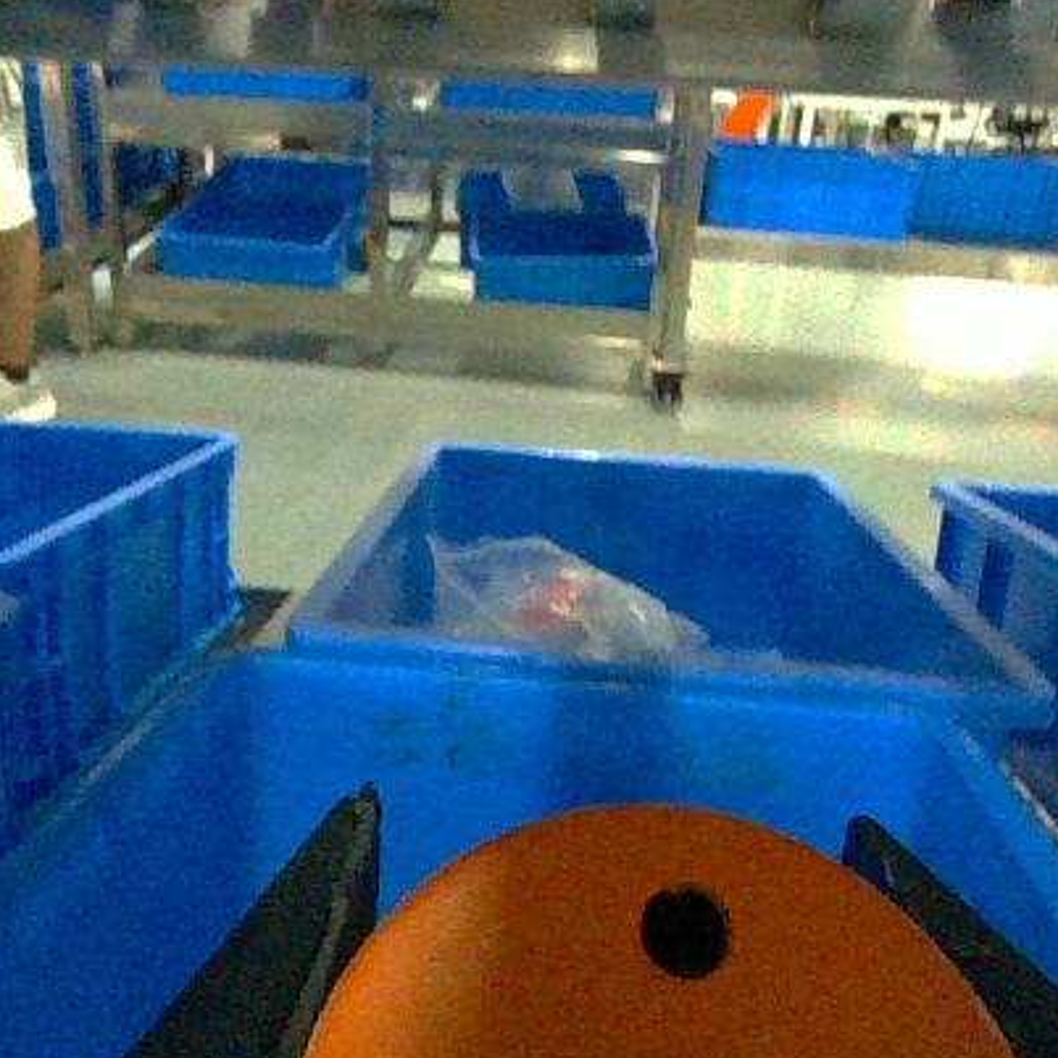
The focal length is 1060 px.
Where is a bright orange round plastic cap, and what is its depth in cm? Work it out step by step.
Pixel: (635, 1001)
Edges: (330, 1002), (977, 1002)
Size in pixels = 977 - 330 = 647 px
Actual size ~ 4.0 cm
Distance from the camera = focal length * actual size / size in pixels = 1060 * 4.0 / 647 = 6.6 cm
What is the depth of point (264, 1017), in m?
0.068
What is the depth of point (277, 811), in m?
0.483
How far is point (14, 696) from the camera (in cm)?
54.1
